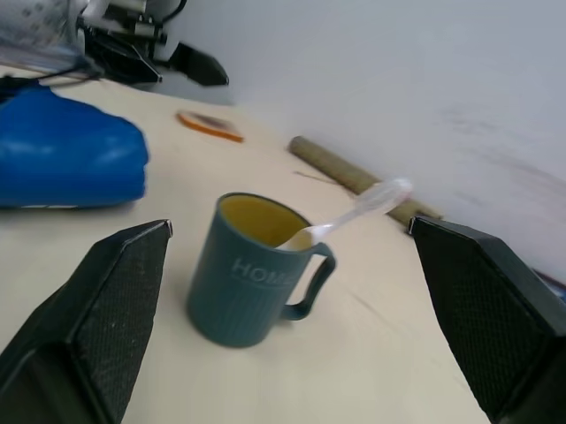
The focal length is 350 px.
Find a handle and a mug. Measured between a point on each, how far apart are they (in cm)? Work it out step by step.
Handle: at (294, 313), depth ≈ 26.6 cm
Mug: at (244, 280), depth ≈ 22.1 cm
Difference across the image ≈ 4.8 cm
Depth difference = 26.6 - 22.1 = 4.5 cm
Distance = √(difference across the image² + depth difference²) = √(4.8² + 4.5²) = 6.6 cm
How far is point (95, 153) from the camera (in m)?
0.297
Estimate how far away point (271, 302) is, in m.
0.234
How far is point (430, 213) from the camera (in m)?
0.704
